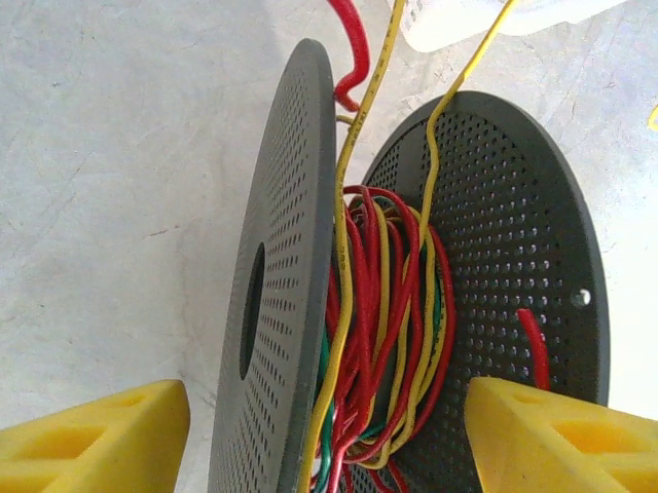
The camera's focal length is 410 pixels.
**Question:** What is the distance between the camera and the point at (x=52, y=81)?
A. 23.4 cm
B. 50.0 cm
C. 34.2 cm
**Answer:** A

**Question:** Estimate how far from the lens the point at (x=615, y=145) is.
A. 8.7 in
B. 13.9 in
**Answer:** B

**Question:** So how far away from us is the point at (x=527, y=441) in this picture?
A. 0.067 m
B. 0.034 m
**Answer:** A

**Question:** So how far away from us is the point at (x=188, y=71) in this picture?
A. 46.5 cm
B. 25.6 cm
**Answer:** B

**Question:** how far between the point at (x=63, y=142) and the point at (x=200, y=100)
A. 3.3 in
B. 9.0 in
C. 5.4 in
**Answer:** A

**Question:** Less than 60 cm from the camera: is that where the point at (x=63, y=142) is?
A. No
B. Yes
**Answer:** B

